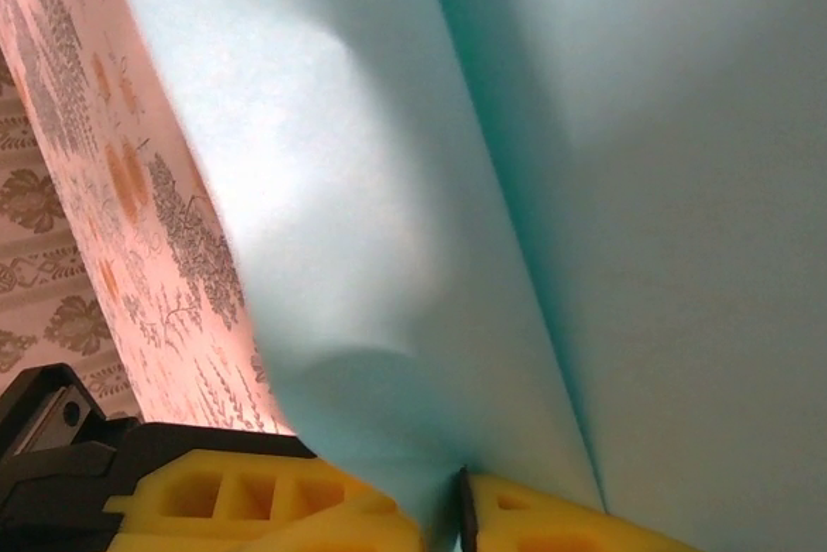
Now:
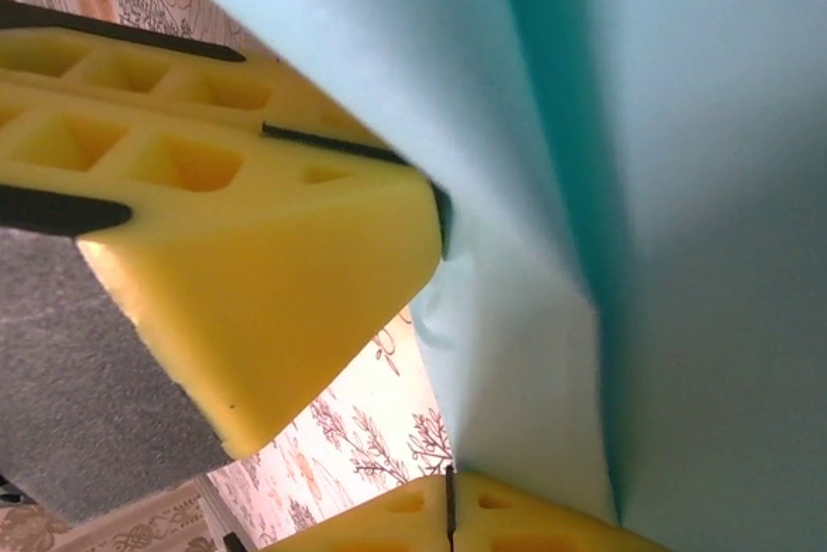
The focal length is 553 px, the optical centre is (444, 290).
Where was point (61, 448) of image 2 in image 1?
out of view
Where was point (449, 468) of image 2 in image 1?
on the gripper
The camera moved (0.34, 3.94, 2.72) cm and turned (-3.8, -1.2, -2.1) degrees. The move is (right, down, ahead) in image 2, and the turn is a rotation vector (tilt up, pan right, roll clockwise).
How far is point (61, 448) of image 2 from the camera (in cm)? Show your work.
Match in image 1: out of view, so can't triangulate
Depth by eye ≈ 6.4 cm
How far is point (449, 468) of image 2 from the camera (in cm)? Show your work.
Match in image 1: it moves with the camera, so can't triangulate
Depth by eye ≈ 9.1 cm
